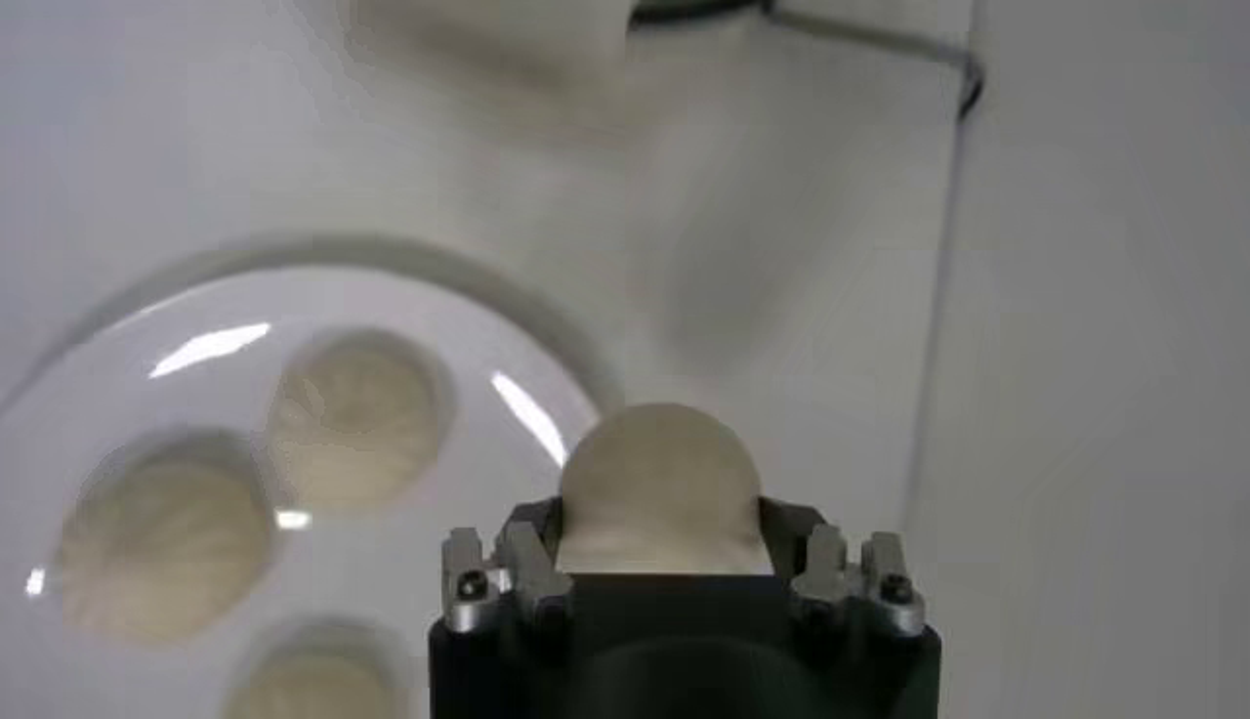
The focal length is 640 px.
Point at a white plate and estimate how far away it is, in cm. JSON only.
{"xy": [180, 368], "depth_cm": 31.8}
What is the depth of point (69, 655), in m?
0.31
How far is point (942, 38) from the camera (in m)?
0.49
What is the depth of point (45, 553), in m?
0.30
